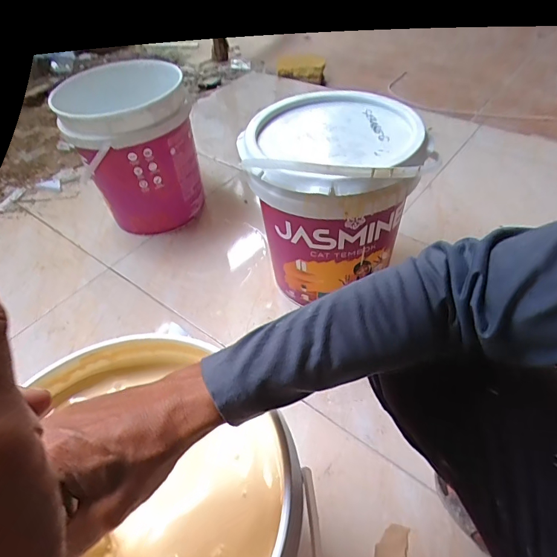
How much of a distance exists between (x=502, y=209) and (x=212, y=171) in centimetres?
88.9

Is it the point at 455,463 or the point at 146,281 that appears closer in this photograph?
the point at 455,463

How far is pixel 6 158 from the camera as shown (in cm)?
144.5

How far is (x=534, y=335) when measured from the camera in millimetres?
267

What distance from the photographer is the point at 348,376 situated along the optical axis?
31.3cm

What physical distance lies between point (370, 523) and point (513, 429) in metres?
0.327

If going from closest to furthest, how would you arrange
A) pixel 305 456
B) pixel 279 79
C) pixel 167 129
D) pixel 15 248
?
pixel 305 456 → pixel 167 129 → pixel 15 248 → pixel 279 79

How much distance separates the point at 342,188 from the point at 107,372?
1.263ft

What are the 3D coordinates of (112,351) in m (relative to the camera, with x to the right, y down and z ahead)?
(-0.179, 0.079, 0.428)

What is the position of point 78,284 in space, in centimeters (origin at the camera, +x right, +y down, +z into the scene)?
(-48.0, 1.5, 96.0)

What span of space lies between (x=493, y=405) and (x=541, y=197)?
0.993 metres

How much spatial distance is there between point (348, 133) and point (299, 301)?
33.6 centimetres

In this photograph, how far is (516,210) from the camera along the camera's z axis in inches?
43.53

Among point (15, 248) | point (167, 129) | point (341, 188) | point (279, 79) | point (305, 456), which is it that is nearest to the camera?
point (341, 188)

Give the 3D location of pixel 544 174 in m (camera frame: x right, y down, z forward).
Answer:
(0.725, -0.283, 1.090)

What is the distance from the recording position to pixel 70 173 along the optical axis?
1.339 meters

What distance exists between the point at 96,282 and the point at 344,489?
0.716 metres

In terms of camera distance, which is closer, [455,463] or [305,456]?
[455,463]

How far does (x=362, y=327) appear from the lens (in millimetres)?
297

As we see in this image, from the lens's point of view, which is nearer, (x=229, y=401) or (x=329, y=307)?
(x=229, y=401)

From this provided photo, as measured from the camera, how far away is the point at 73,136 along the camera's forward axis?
0.865 m

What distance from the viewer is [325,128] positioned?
0.680 m

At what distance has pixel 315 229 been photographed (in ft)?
2.147
